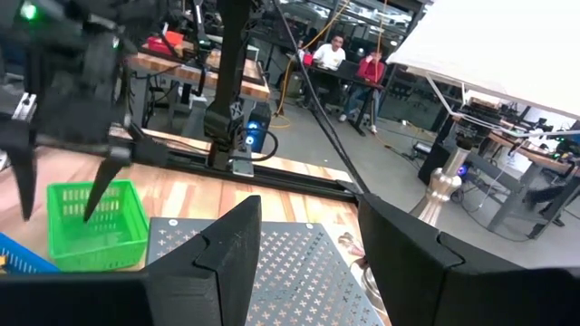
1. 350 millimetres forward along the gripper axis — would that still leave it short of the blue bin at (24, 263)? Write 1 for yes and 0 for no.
0
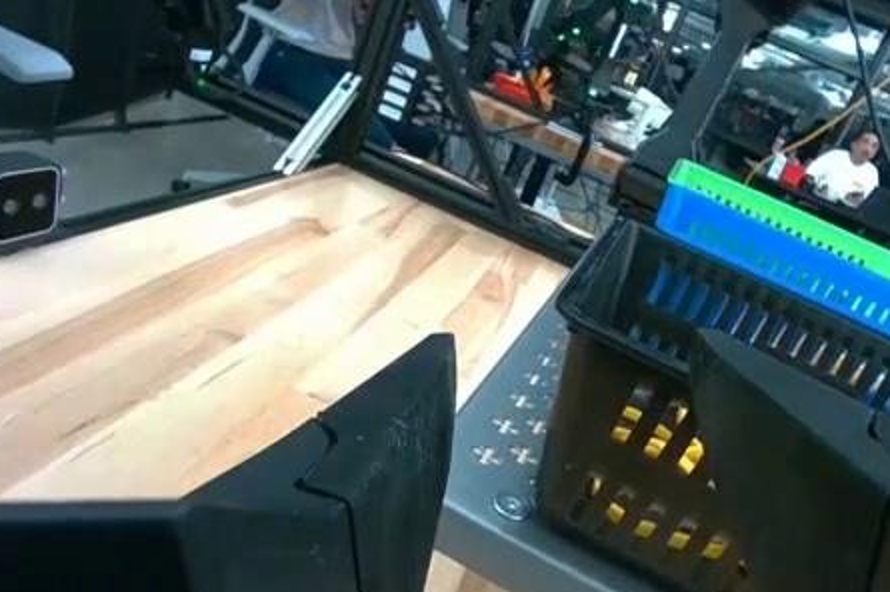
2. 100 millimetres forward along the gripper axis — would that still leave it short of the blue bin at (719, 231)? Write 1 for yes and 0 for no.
1
